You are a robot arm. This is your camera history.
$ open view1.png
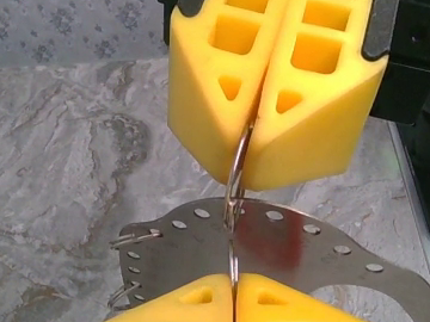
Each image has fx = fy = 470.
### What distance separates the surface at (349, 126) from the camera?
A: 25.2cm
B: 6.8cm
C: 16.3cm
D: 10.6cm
D

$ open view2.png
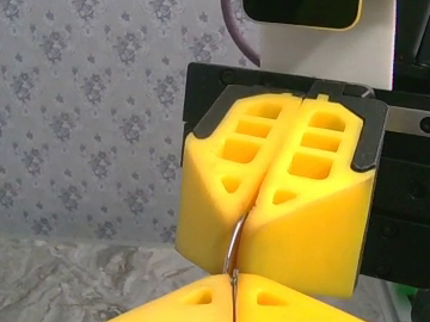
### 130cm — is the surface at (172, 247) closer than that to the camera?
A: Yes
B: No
A

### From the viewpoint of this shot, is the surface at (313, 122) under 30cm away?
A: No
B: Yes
B

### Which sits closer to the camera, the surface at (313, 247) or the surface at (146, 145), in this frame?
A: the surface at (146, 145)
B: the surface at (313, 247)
B

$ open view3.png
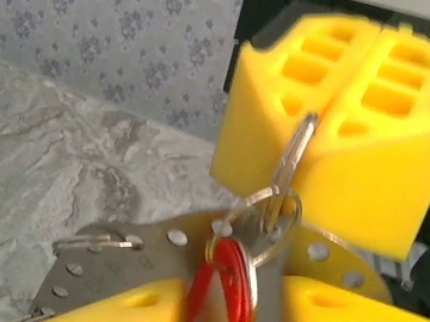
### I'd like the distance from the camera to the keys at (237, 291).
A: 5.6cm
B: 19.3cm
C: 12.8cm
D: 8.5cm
D

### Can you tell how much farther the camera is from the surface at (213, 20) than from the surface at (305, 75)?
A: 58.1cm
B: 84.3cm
A

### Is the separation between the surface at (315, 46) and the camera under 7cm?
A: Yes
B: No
B

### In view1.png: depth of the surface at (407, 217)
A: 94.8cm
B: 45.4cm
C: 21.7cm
B

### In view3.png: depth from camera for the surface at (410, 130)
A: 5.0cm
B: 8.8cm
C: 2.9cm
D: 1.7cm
B

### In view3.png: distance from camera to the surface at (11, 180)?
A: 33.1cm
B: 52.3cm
B

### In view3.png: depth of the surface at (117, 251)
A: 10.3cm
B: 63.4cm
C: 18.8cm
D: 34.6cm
A

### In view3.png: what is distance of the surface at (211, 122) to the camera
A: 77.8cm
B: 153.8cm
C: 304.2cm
A

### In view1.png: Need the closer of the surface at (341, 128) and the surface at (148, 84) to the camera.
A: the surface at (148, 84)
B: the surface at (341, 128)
B

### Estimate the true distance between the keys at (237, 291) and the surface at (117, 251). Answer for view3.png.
3.1cm

